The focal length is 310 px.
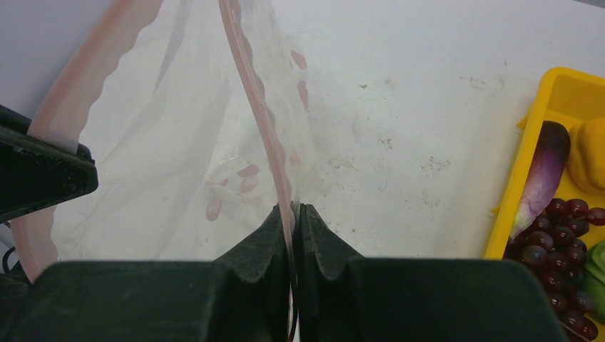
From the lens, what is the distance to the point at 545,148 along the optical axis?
0.341m

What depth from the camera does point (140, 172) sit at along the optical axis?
420 mm

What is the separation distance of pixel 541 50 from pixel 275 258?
1.792 ft

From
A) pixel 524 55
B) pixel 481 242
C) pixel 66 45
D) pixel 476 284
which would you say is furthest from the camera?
pixel 66 45

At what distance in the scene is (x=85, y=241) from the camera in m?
0.402

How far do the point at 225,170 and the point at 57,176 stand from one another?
30.7cm

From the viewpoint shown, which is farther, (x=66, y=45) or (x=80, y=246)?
(x=66, y=45)

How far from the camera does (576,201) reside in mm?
337

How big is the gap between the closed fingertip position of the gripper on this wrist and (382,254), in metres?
0.254

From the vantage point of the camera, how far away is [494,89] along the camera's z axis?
1.411 ft

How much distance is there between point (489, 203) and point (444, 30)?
0.907 feet

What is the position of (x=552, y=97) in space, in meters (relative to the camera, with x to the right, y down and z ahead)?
(0.322, -0.094, 0.390)

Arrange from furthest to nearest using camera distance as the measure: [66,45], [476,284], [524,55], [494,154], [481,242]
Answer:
[66,45], [524,55], [494,154], [481,242], [476,284]

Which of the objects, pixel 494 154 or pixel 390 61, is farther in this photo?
pixel 390 61

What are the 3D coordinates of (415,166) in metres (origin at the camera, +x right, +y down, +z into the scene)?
(0.150, -0.006, 0.402)

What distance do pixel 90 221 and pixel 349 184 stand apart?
1.136 feet

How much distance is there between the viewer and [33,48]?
472 millimetres

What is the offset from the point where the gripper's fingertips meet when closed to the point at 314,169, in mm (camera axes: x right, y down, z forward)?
(22, -19, 264)

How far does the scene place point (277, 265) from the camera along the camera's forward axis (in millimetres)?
86

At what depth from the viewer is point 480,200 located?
378mm

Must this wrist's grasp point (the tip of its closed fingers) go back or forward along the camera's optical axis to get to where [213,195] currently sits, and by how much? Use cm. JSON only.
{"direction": "forward", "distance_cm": 25.5}

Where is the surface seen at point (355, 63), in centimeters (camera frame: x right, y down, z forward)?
(8.4, -16.3, 47.0)

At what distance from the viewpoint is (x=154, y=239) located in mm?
392

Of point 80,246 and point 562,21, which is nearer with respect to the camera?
point 80,246

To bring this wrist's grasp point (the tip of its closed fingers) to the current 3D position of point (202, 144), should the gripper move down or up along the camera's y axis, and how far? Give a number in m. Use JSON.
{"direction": "up", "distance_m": 0.054}

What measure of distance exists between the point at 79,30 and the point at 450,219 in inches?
25.41
